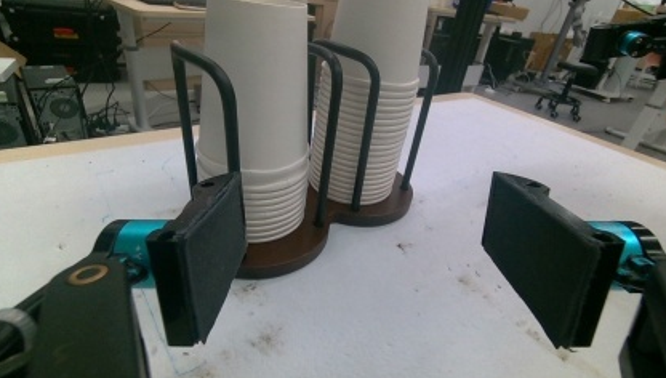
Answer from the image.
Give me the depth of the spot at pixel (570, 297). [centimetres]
7.1
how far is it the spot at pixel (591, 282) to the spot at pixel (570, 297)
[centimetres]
0.5
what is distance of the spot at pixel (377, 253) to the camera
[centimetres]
25.8
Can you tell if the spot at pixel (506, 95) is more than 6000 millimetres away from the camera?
no
